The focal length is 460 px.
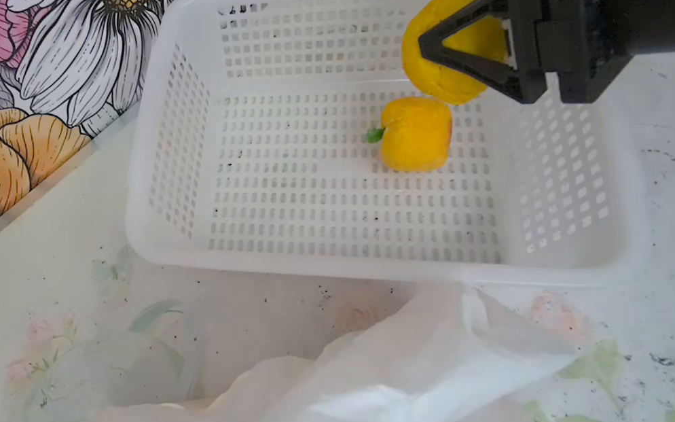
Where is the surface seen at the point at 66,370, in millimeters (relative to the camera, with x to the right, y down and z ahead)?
(-252, 142, 379)

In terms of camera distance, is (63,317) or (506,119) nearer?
(63,317)

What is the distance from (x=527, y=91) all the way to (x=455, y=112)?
20.2 cm

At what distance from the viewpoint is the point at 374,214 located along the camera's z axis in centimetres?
45.7

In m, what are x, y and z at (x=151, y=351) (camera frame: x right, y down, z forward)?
(-0.171, 0.122, 0.394)

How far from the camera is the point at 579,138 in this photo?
0.400 m

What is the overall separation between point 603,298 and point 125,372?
1.327 feet

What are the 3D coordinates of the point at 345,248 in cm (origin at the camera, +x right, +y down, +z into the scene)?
(0.3, 3.2, 44.1)

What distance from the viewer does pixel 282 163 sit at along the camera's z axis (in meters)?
0.472

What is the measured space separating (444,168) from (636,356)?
0.633 ft

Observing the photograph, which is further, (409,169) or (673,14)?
(409,169)

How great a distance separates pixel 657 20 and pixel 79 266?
0.452 meters

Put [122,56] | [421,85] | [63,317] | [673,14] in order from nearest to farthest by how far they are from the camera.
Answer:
[673,14], [421,85], [63,317], [122,56]

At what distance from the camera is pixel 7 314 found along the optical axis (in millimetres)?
393

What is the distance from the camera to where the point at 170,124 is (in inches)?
15.68

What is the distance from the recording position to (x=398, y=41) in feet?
1.575

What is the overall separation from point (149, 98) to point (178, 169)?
67 mm

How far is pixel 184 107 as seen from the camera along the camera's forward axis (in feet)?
1.402

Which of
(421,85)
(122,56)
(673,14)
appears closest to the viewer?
(673,14)

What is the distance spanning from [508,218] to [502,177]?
0.123 feet

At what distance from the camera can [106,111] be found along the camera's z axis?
493 mm

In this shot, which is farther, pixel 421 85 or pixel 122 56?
pixel 122 56

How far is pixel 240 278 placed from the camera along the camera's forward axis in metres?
0.427
